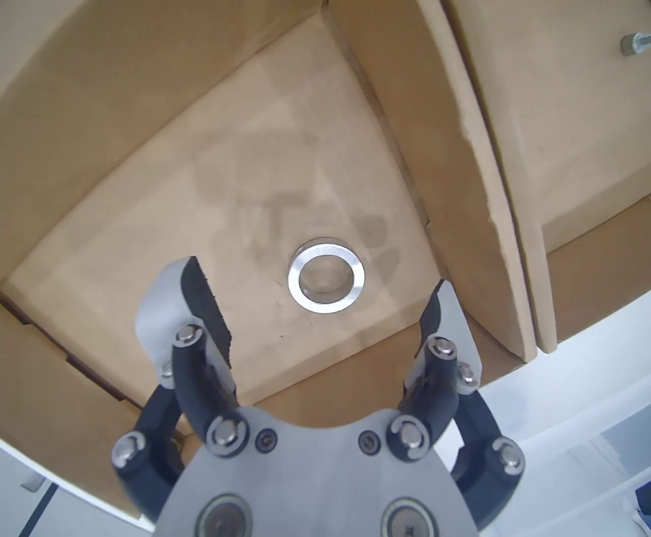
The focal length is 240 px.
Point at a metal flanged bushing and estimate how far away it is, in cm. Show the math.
Pixel: (328, 301)
Edges: (288, 275), (364, 275)
Size in the image = 364 - 288 = 76 px
Physical size ≈ 5.0 cm
Distance from the camera = focal length × physical size / size in the image = 240 × 5.0 / 76 = 15.8 cm
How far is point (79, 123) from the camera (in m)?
0.098
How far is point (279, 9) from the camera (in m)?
0.100
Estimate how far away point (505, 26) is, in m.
0.117
